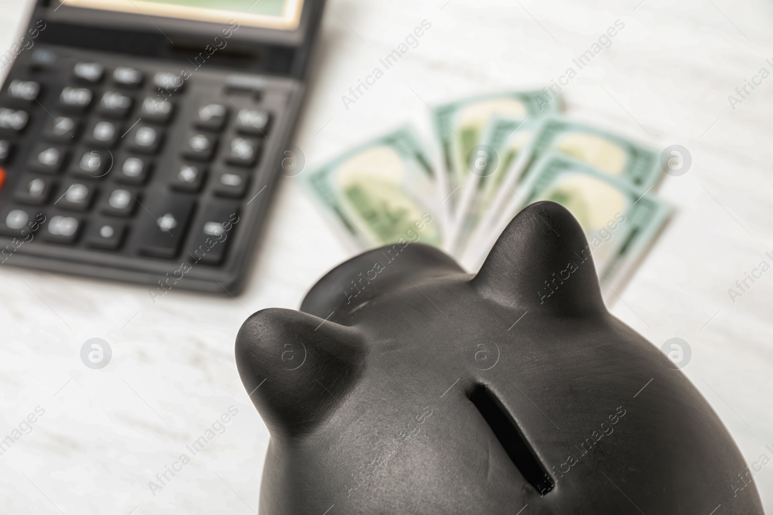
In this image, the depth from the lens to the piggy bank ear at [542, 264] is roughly 12.3 in.
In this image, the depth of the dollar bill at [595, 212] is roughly 18.2 in.
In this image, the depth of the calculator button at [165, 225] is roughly 17.5 in.
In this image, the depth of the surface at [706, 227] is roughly 17.8 in.
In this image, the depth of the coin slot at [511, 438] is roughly 11.5 in.
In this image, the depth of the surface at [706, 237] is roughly 17.7 in.
